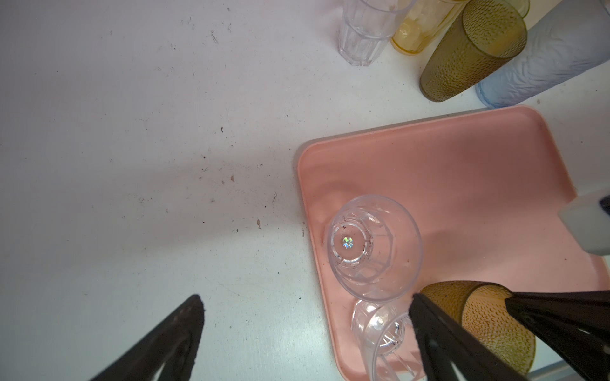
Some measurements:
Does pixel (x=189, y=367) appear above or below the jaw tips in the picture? below
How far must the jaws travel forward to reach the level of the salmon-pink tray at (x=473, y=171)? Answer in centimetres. 21.5 centimetres
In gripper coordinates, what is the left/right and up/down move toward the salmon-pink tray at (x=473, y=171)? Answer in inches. 9.3 inches right / 1.1 inches down
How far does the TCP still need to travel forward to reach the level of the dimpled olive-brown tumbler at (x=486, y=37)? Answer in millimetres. 234 millimetres
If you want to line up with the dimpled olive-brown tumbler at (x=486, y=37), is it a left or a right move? right
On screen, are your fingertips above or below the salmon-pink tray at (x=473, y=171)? below
